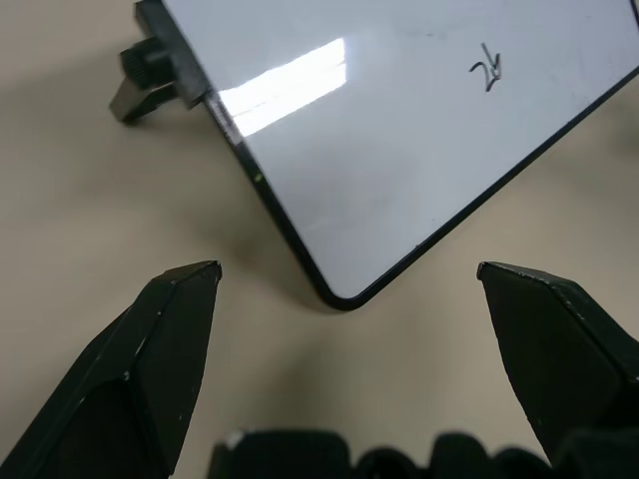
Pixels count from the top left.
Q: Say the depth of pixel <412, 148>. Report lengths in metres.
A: 0.156 m
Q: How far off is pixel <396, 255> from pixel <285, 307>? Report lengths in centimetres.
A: 4.7 cm
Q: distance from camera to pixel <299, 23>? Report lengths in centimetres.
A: 13.3 cm
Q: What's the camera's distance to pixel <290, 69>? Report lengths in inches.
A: 5.2 in
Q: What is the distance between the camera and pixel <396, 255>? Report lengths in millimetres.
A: 151 mm
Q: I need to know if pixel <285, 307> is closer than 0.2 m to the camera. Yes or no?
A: yes
